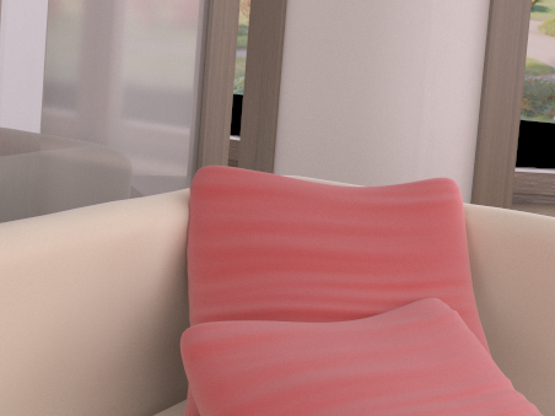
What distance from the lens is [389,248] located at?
1.76 m

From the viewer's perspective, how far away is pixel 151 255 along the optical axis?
1690mm

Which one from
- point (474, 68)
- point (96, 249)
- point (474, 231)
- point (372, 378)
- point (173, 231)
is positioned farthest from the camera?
point (474, 68)

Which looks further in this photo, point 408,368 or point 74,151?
point 74,151

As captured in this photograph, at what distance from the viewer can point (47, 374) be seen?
152 cm

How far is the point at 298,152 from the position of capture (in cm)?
345

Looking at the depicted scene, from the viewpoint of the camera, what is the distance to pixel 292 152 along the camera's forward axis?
346 cm

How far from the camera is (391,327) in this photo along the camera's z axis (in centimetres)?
159

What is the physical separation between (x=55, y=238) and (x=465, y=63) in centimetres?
198

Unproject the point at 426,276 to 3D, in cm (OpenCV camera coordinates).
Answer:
(24, 11, 175)

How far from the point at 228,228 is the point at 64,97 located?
0.38m

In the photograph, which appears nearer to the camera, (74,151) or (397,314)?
(397,314)

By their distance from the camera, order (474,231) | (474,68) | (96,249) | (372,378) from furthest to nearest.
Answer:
1. (474,68)
2. (474,231)
3. (96,249)
4. (372,378)

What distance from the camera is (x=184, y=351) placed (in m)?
1.46

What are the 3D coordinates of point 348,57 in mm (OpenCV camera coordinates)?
(217, -464, 3324)

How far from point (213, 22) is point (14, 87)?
563 mm

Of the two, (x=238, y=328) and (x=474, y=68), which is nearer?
(x=238, y=328)

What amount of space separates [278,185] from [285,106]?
1682 millimetres

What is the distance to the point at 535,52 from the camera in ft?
11.9

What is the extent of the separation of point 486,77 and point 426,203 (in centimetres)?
148

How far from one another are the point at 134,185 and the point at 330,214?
455 millimetres

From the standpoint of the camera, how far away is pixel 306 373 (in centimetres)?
144

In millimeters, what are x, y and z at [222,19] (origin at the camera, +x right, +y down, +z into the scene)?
(-112, -387, 2208)
